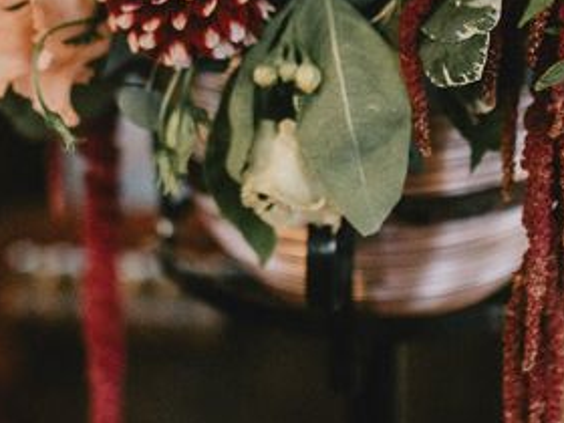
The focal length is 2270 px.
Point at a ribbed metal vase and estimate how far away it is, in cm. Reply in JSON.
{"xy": [413, 240], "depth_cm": 115.5}
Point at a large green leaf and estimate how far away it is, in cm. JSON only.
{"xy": [351, 107], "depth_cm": 103.9}
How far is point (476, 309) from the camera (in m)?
1.199
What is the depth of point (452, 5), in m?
1.018
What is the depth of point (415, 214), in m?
1.132
